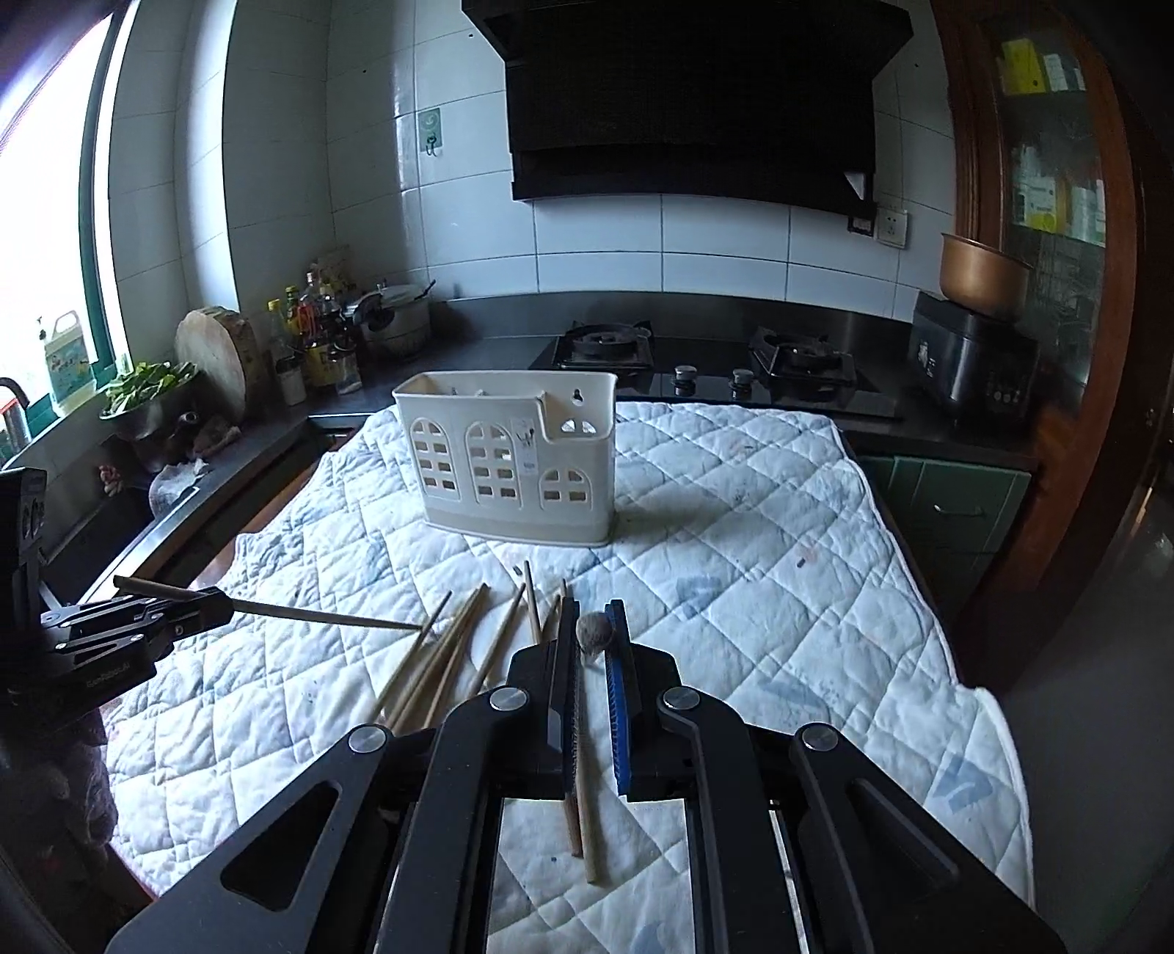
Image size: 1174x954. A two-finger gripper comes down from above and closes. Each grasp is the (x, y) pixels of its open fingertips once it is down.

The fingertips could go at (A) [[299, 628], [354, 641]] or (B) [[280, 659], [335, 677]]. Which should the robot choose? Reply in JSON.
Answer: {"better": "A", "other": "misses"}

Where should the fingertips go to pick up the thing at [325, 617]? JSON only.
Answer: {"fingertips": [[316, 658], [349, 606]]}

